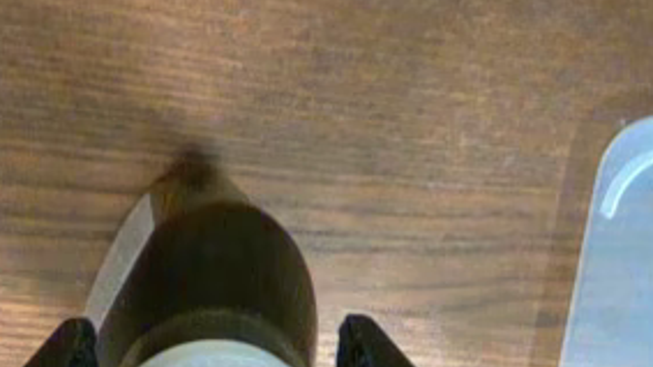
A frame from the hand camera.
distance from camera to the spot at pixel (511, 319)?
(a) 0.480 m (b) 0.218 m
b
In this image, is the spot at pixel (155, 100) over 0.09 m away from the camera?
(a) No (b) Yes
b
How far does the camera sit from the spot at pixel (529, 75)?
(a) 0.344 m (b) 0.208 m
b
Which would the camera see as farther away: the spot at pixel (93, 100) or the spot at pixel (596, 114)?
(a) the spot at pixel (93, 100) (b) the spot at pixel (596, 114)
b
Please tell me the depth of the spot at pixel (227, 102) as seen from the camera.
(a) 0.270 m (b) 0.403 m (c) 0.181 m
c
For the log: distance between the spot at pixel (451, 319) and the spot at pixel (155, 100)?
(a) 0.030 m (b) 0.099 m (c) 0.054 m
b
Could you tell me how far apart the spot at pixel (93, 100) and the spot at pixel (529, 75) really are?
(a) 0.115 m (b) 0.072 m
a
